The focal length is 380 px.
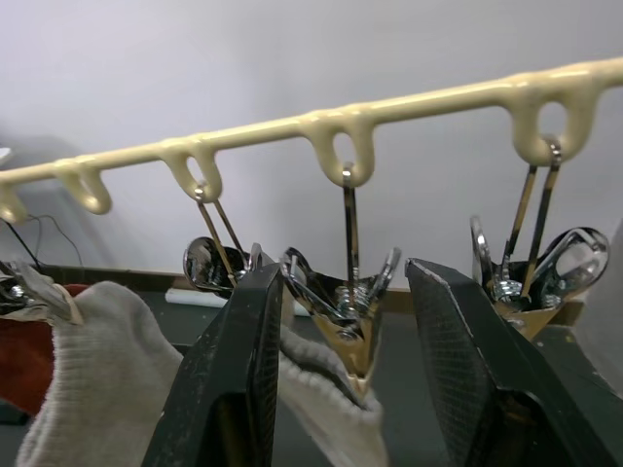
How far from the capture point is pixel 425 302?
0.309 feet

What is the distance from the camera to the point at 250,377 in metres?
0.06

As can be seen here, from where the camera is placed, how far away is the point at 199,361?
67 mm

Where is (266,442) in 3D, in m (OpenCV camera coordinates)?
(-0.008, 0.040, 0.074)

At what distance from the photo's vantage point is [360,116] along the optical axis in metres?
0.12

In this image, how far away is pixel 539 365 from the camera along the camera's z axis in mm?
63

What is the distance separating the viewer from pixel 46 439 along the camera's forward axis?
138 mm

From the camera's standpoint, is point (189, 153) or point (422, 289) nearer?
point (422, 289)

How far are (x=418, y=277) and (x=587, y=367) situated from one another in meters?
1.02

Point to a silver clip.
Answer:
[349,317]

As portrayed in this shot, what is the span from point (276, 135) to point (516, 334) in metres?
0.10

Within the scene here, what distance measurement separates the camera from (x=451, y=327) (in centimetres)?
7.7

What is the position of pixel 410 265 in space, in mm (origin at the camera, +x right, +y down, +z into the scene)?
(29, 9, 108)

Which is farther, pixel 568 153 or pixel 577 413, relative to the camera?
pixel 568 153

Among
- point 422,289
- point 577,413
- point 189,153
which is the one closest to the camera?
point 577,413

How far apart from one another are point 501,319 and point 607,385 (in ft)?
3.42

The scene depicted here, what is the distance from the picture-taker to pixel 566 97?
10.9 cm
